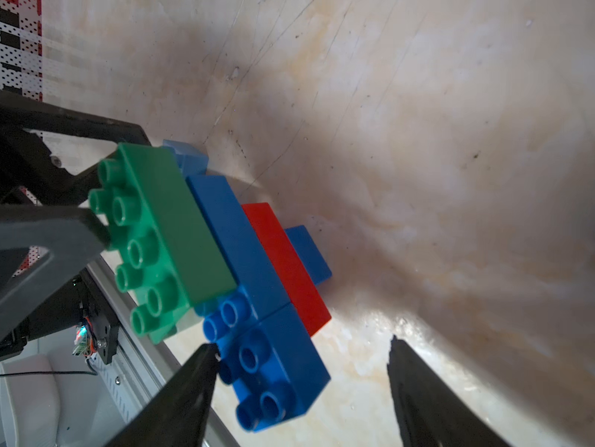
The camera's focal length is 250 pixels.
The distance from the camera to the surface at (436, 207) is 4.3 in.
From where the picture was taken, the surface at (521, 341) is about 3.8 in away.
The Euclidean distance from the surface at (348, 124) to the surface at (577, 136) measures 3.3 in.
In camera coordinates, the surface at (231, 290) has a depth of 3.6 in.
